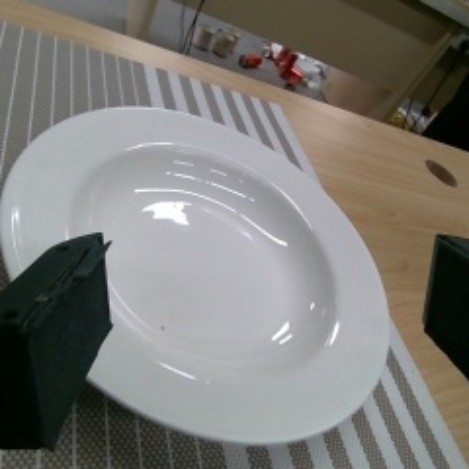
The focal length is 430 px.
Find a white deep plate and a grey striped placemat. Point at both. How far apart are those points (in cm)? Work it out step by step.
White deep plate: pixel (243, 352), depth ≈ 22.2 cm
Grey striped placemat: pixel (10, 79), depth ≈ 28.9 cm
Offset across the image ≈ 23.1 cm
Depth offset = 28.9 − 22.2 = 6.7 cm
Total distance = √(offset across the image² + depth offset²) = √(23.1² + 6.7²) = 24.1 cm
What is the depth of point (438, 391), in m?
0.270
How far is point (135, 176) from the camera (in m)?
0.253
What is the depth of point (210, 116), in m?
0.374
